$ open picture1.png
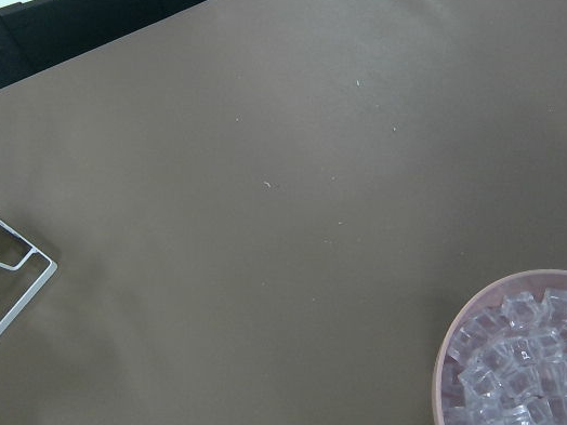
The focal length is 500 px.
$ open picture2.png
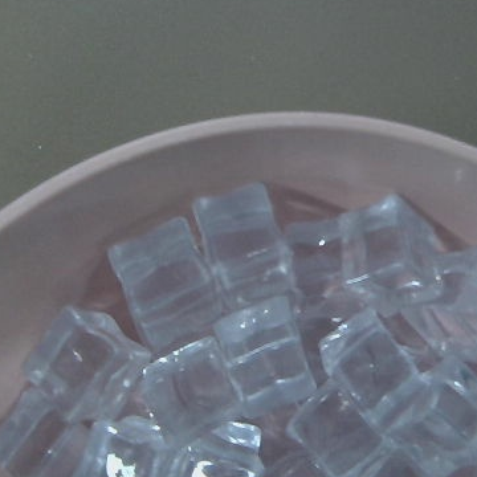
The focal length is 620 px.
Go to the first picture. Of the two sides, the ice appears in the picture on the right.
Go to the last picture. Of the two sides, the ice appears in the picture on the left.
